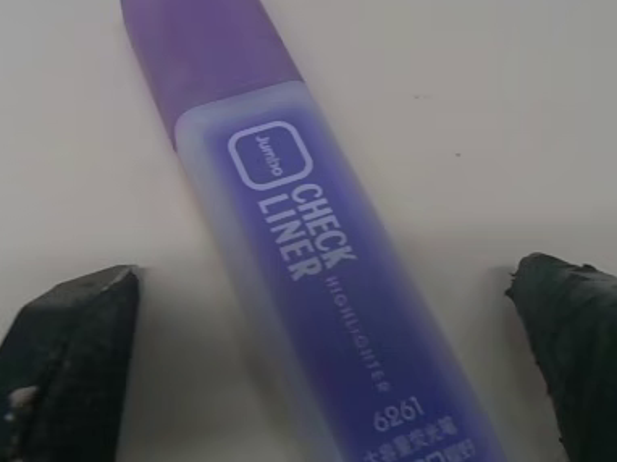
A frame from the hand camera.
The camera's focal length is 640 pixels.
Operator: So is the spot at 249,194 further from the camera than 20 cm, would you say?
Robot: no
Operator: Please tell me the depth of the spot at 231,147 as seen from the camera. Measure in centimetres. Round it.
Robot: Depth: 11 cm.
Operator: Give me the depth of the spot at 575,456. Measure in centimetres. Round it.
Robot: Roughly 8 cm.
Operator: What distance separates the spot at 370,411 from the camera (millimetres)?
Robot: Approximately 88 mm.
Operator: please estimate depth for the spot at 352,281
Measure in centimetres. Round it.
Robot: Around 10 cm.
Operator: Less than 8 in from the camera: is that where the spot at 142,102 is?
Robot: yes
